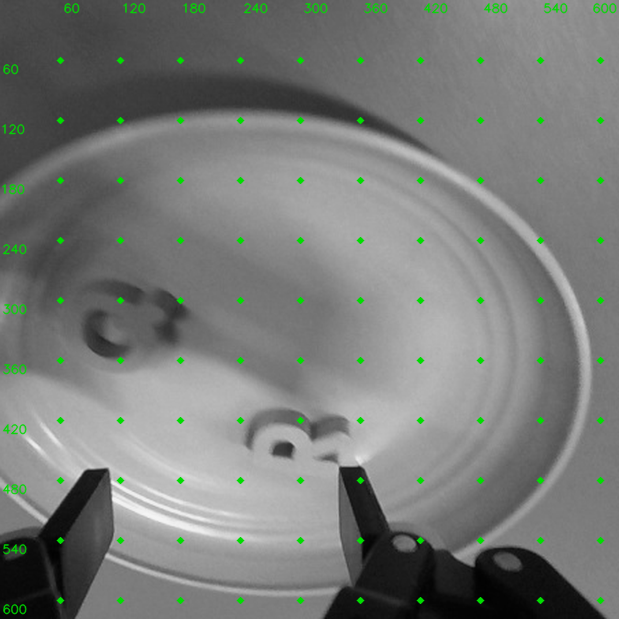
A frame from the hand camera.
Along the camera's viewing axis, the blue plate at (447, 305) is 158 mm out.
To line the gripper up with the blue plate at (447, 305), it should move 67 mm to the right and 56 mm up.
